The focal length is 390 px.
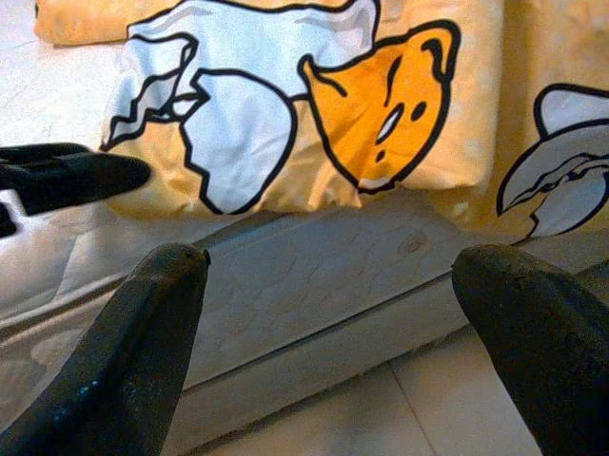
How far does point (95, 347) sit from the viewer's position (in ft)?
0.202

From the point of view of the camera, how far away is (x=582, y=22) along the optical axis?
0.269 metres

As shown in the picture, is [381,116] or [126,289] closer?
[126,289]

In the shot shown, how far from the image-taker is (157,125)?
11.46 inches

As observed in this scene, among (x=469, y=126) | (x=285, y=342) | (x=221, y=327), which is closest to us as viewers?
(x=469, y=126)

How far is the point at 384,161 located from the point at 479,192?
0.060 m

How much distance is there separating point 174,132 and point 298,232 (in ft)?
0.436

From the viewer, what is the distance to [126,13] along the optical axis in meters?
0.386

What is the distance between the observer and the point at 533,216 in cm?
39.0

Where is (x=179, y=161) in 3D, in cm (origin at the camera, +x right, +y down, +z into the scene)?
(-9.3, -4.7, 28.6)

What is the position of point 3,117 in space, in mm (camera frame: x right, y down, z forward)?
(-287, -103, 367)

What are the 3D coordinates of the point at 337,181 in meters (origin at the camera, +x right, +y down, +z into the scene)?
(0.025, -0.033, 0.295)

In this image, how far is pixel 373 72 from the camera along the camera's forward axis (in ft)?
0.962

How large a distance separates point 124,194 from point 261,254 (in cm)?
12.6

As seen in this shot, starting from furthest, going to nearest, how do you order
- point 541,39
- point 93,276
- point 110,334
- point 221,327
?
point 221,327
point 93,276
point 541,39
point 110,334

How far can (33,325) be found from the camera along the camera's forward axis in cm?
32.9

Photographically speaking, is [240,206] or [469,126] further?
[240,206]

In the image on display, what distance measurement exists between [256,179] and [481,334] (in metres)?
0.222

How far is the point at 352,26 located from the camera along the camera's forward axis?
29.7 cm

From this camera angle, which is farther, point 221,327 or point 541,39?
point 221,327

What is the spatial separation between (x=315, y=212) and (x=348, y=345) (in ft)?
0.949

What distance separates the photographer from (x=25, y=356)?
34.6cm

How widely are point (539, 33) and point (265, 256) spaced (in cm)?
27.6
